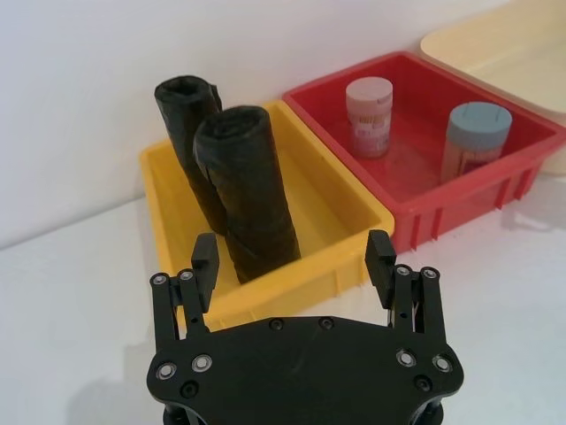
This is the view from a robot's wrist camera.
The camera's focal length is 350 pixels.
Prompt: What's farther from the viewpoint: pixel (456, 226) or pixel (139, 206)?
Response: pixel (139, 206)

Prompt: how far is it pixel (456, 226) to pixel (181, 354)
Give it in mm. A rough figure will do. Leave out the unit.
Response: 297

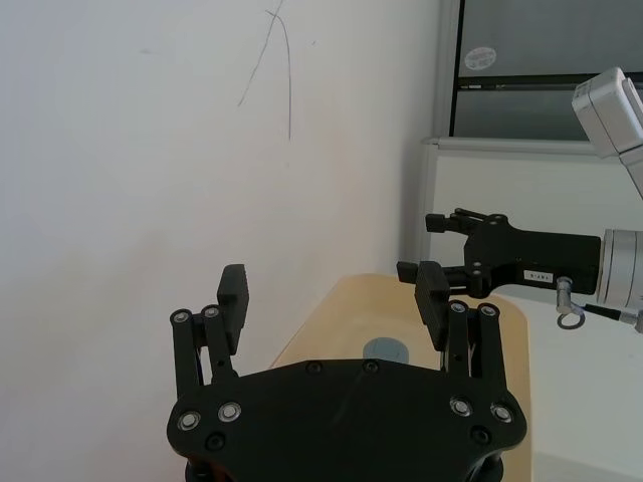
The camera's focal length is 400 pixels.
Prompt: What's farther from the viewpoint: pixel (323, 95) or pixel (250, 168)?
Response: pixel (323, 95)

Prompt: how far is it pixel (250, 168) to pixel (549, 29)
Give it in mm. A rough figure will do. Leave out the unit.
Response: 768

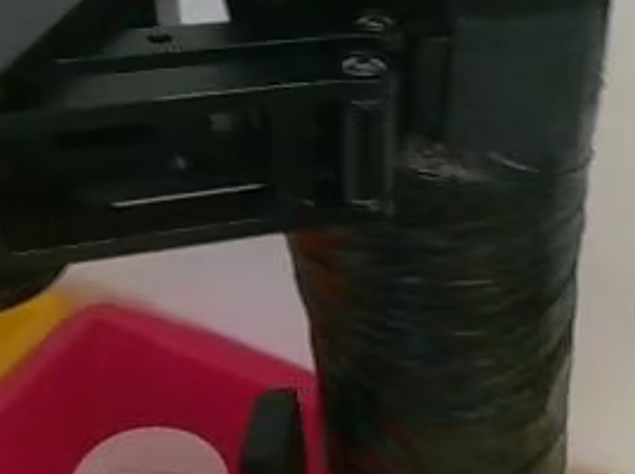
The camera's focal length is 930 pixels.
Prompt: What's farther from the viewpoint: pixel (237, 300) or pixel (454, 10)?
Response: pixel (237, 300)

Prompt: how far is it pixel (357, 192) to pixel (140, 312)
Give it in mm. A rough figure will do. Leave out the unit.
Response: 311

